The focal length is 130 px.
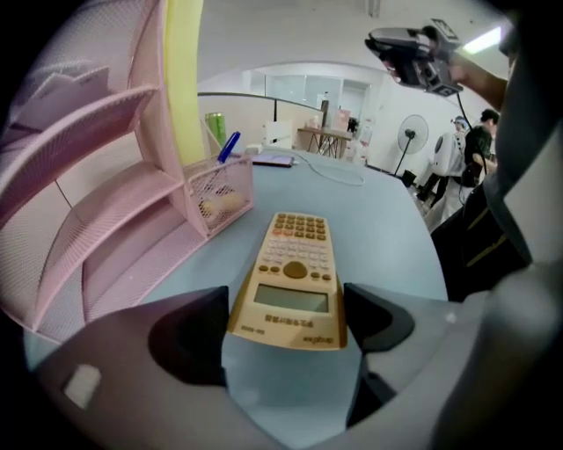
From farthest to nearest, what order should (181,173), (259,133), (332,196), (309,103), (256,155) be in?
(309,103), (259,133), (256,155), (332,196), (181,173)

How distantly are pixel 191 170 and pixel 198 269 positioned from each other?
11.7 cm

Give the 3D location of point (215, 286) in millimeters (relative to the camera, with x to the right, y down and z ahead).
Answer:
(-67, 62, 114)

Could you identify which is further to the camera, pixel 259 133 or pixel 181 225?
pixel 259 133

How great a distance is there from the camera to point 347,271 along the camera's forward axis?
0.440 feet

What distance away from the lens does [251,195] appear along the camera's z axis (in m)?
0.19

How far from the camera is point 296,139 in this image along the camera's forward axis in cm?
138.4

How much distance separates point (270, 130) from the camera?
0.64m

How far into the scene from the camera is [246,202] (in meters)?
0.19

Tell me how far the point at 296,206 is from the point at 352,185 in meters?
0.18

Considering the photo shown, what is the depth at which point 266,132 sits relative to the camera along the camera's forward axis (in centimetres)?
61.8

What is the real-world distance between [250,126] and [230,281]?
2.994ft

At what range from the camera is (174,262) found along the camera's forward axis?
12.2cm

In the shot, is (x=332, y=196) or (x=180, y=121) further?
(x=332, y=196)

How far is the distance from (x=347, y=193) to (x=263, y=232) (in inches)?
7.80

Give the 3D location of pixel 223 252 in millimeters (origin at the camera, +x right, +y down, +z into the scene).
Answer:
(-69, 34, 143)

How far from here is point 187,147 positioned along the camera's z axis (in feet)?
0.41

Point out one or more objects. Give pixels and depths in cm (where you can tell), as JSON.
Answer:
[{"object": "calculator", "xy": [293, 267]}, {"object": "pink mesh organiser", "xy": [87, 194]}, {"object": "pen basket", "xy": [215, 188], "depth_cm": 13.1}]
